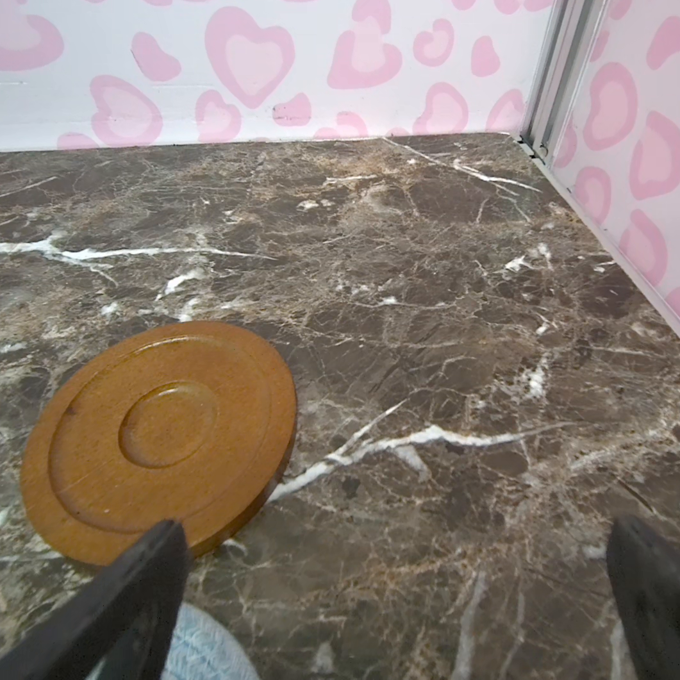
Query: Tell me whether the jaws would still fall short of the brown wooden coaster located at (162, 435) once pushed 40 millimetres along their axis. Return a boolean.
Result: true
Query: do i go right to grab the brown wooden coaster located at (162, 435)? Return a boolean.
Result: false
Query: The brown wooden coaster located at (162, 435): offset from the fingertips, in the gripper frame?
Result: left 101 millimetres, down 50 millimetres, forward 84 millimetres
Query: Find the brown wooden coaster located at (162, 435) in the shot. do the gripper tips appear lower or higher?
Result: lower
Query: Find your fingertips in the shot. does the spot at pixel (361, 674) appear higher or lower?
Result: lower
